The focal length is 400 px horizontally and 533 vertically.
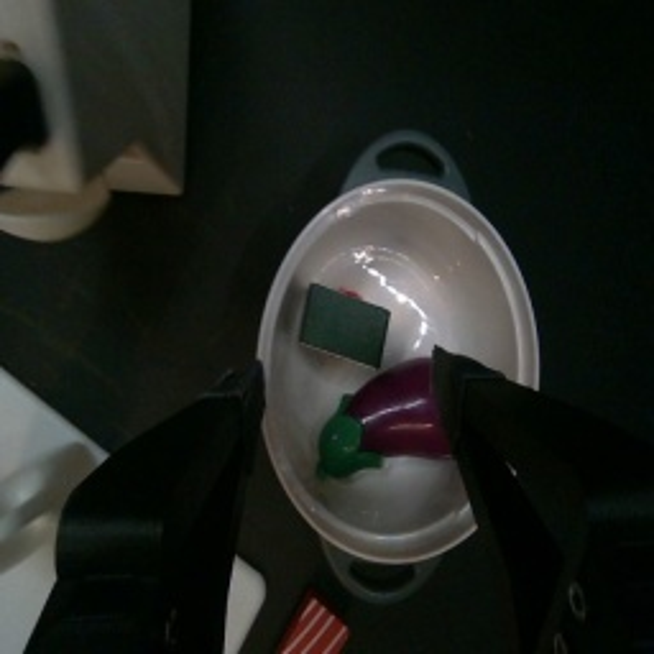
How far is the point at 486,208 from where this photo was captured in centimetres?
31.3

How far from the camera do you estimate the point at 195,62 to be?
292mm
